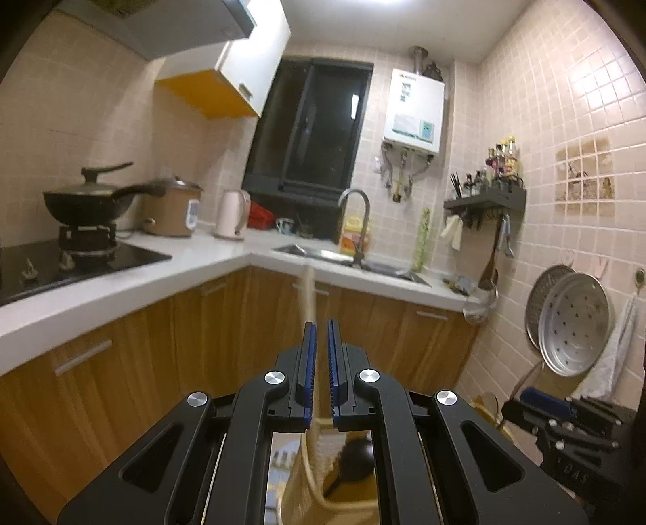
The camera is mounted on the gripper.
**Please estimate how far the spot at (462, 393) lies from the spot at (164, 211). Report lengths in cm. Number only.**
150.0

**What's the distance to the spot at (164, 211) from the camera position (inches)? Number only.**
33.1

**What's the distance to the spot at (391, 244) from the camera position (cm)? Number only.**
146.2

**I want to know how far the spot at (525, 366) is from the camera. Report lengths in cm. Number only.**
55.9

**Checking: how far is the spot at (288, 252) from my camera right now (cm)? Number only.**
115.2

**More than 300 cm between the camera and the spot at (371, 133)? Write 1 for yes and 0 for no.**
0

